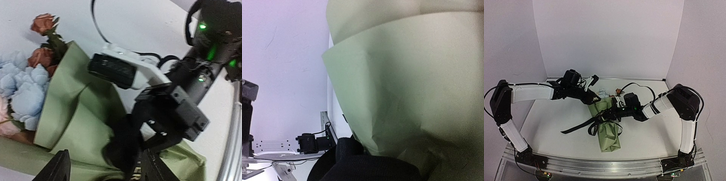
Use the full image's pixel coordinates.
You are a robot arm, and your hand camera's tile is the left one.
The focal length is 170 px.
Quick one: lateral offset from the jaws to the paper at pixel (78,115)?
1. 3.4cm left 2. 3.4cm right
1
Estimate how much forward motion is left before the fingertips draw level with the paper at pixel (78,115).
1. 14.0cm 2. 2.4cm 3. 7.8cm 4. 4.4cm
3
